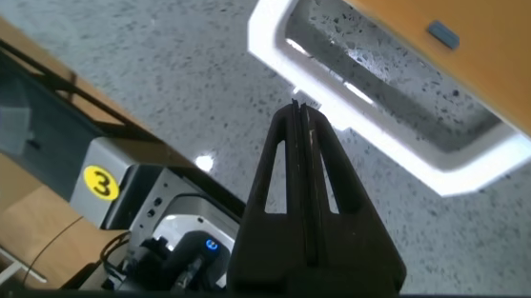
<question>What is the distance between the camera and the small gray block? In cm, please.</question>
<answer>12.9 centimeters.</answer>
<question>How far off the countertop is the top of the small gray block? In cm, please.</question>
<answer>3.7 centimeters.</answer>
